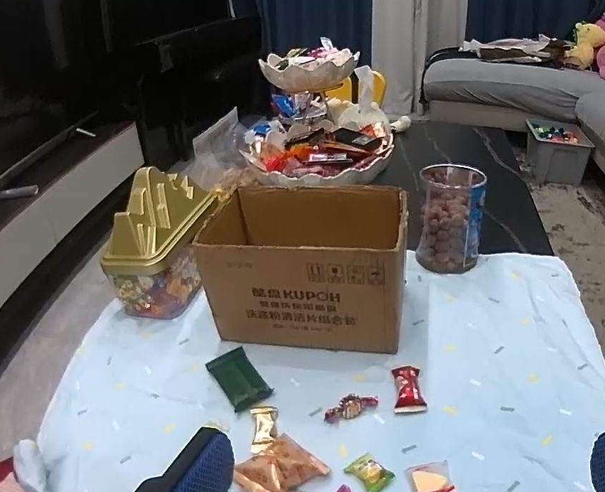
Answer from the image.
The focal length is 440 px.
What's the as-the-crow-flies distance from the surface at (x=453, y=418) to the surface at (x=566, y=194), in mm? ~1588 millimetres
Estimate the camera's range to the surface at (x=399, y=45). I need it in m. Maybe 2.499 metres.
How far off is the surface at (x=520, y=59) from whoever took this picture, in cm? Roughly 194.0 centimetres from the viewpoint.
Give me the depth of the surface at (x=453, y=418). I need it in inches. Looks like 16.4 inches.
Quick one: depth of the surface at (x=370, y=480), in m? Around 0.362 metres.
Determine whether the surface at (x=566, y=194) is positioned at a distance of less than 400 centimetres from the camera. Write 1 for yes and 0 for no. 1
